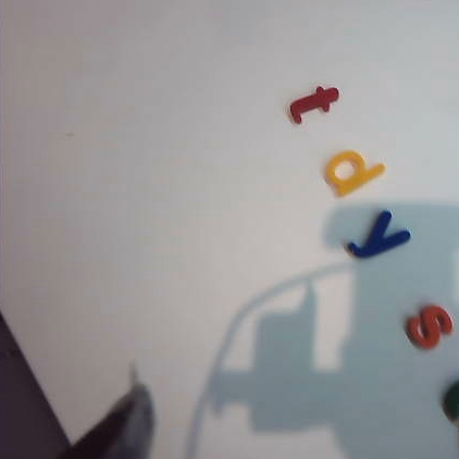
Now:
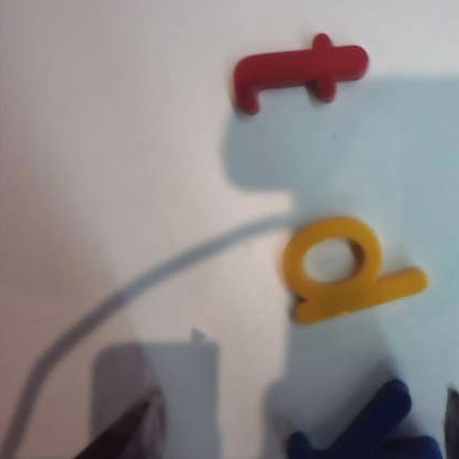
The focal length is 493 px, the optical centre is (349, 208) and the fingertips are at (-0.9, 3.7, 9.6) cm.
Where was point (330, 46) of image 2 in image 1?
[323, 90]
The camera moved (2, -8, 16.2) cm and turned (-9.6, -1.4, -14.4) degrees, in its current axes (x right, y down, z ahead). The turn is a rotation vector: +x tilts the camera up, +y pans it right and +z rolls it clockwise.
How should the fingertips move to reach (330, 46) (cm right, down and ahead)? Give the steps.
Match in image 1: (323, 90)
Lens distortion: small
Without the rotation = (323, 90) rotated by (9.6, 1.4, 14.4) degrees = (376, -2)
Parallax in y = -2 - 46 = -48 px
Pixels from centre = -2 - 208 = -210 px
Depth = (focal length * move down - pixels from centre * move ahead) / parallax = (493 * (-8) - (-210) * 16.2) / (-48) = (-3944 - (-3402)) / (-48) = -542 / (-48) = 11.3 cm
Right of the camera = (x - centre x) * depth / focal length = (330 - 349) * 11.3 / 493 = -0.4 cm
Down from the camera = (y - centre y) * depth / focal length = (46 - 208) * 11.3 / 493 = -3.7 cm
From the fingertips = (right, down, depth) - fingertips = (-0.4, -3.7, 11.3) - (-0.9, 3.7, 9.6) = (0.5, -7.4, 1.7) cm
Between the fingers? no
